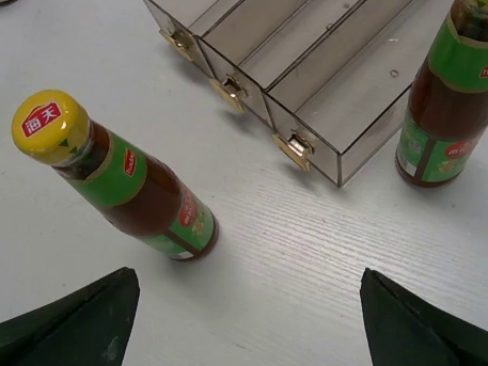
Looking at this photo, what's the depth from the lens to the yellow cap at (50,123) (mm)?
182 mm.
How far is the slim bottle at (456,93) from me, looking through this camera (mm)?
220 mm.
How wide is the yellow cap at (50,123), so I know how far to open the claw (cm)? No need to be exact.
3 cm.
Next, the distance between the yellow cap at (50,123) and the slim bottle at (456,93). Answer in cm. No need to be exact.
20 cm.
